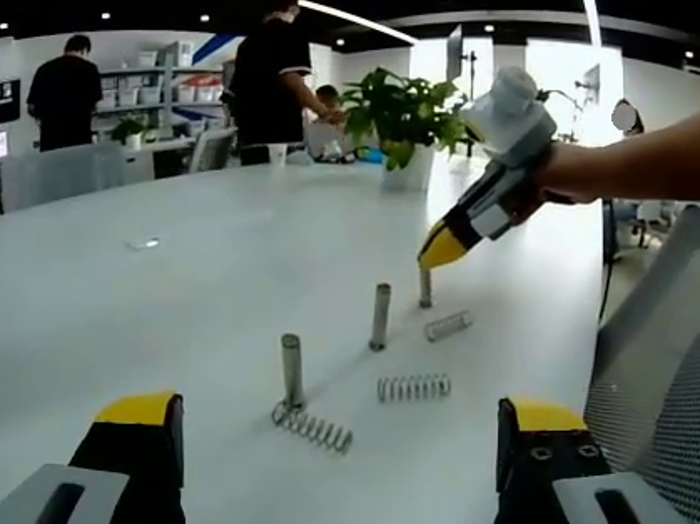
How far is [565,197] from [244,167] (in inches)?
48.15

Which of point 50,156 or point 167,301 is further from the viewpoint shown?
point 50,156

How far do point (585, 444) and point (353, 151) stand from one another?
1.443 m

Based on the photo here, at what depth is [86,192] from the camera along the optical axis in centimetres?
89.0

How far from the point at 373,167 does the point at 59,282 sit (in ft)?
3.850

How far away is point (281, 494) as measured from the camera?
16.5 centimetres

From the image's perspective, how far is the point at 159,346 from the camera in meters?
0.279

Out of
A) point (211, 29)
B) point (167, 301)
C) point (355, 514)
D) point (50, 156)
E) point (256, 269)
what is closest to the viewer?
point (355, 514)

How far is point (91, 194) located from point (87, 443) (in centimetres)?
112.6

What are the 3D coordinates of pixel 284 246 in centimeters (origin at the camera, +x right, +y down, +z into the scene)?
(-9.8, -2.3, 52.4)

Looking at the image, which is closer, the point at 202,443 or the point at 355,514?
the point at 355,514

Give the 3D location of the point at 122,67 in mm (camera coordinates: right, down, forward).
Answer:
(-3360, -2786, 3818)

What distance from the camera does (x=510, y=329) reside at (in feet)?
1.066

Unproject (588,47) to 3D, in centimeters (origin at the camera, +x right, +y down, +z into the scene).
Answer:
(351.3, -304.2, 355.6)

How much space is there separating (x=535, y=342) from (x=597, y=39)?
5.306 meters

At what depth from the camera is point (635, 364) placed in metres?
0.220

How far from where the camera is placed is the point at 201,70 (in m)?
4.681

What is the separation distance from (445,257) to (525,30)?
587.2cm

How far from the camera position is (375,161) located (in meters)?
1.461

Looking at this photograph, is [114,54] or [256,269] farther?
[114,54]

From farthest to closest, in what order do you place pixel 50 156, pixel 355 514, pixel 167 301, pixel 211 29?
pixel 211 29 → pixel 50 156 → pixel 167 301 → pixel 355 514

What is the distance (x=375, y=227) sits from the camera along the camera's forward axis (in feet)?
2.036

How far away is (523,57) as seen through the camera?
4.343m
